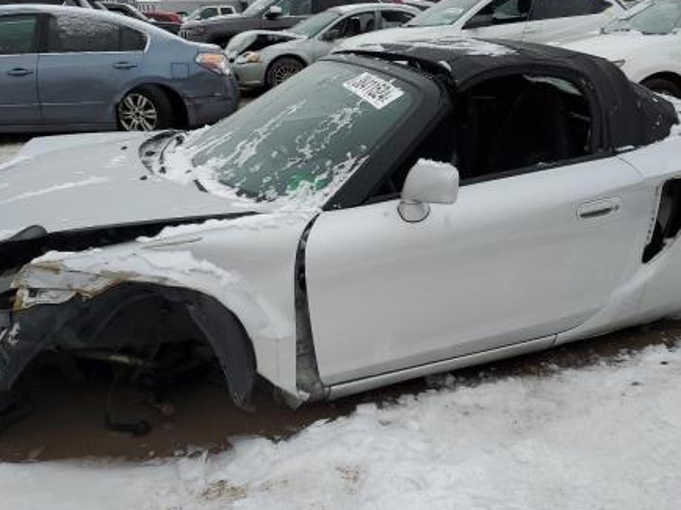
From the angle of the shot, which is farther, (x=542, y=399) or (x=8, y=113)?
(x=8, y=113)

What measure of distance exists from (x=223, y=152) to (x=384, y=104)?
2.60 ft

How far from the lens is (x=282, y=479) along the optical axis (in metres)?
2.73

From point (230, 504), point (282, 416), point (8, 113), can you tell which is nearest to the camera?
point (230, 504)

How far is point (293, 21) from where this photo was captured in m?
15.4

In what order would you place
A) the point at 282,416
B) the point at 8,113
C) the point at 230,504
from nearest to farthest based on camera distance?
the point at 230,504
the point at 282,416
the point at 8,113

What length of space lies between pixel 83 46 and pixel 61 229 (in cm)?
614

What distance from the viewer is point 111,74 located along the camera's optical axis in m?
8.19

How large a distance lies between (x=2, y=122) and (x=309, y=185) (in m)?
6.09

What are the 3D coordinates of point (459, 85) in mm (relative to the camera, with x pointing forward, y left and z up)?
(3173, -483, 689)

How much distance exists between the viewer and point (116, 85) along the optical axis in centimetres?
820

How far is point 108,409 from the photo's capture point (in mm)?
3098

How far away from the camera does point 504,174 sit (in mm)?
3181

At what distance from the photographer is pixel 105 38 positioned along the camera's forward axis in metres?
8.30

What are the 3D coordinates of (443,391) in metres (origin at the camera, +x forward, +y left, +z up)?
(3.26, -0.44, -0.58)

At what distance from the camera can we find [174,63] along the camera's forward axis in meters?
8.38

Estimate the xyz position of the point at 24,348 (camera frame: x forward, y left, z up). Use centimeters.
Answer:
(266, 109, -32)

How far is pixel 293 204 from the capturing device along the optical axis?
9.62 feet

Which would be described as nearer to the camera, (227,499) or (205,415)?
(227,499)

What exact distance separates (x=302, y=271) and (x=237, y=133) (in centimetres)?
115

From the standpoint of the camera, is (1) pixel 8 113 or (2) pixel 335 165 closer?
(2) pixel 335 165

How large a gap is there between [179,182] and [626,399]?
82.0 inches

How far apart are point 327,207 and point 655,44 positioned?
6.07 m
